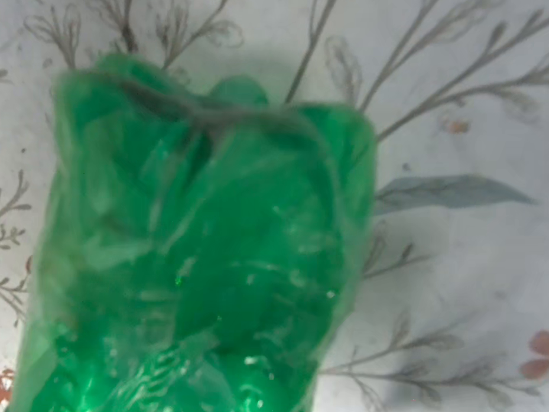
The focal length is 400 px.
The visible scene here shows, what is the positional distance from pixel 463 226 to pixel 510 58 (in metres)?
0.03

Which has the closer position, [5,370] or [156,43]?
[156,43]

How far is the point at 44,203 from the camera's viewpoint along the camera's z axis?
0.349 ft

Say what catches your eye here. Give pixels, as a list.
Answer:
- crushed green bottle (195,275)

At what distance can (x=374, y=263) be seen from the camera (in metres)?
0.10

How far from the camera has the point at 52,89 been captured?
0.327ft

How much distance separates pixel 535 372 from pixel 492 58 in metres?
0.07

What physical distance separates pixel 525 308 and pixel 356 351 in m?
0.04

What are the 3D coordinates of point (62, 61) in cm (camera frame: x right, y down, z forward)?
(-5.5, -3.5, 9.8)

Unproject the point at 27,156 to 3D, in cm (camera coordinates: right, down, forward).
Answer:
(-7.0, -1.3, 10.4)

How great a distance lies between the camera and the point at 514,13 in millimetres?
92

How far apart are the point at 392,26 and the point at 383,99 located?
1.4 centimetres

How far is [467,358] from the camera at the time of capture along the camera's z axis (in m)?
0.11

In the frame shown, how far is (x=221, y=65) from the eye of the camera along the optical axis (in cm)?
9.7

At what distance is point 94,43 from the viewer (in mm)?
97

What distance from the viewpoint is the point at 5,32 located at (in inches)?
3.84

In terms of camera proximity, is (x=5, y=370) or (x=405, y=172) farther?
(x=5, y=370)
